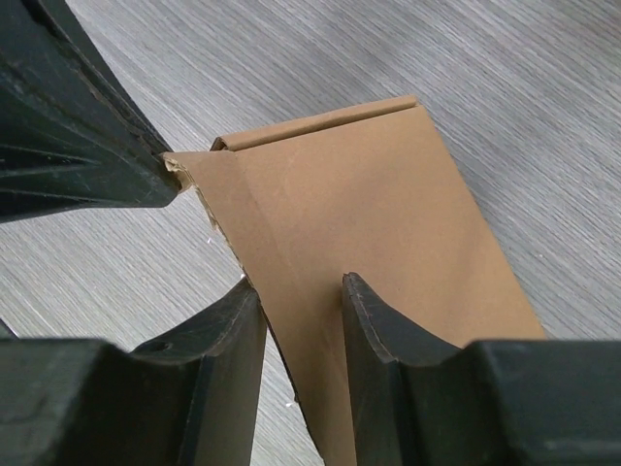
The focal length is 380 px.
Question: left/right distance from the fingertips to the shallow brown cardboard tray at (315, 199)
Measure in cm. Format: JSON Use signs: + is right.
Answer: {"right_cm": 0.4}

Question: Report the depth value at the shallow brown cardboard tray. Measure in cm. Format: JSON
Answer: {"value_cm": 15.6}

